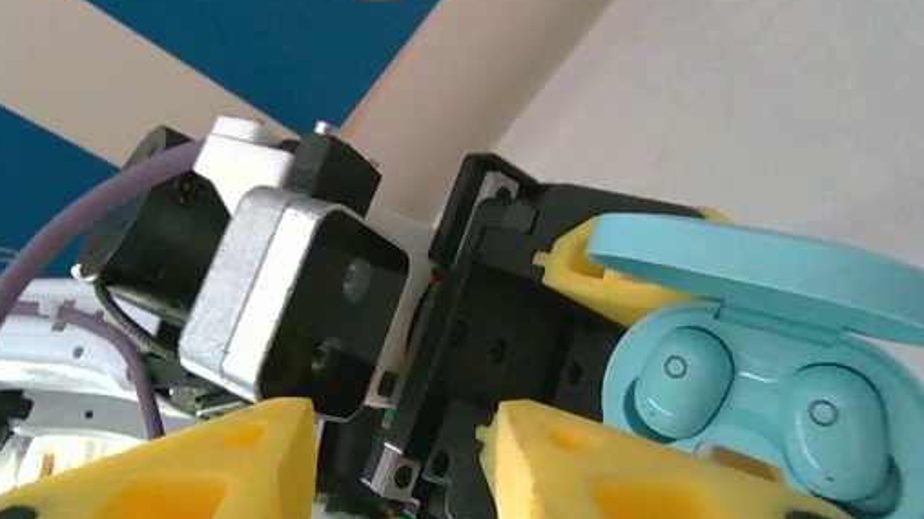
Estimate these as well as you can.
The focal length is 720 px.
With respect to the fingertips, the earbud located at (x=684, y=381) shows up on the right side of the frame.
Horizontal side of the blue case located at (x=850, y=294) where the fingertips appear: left
Toward the earbud, the blue case located at (x=850, y=294) must move in the image in this vertical direction: down.
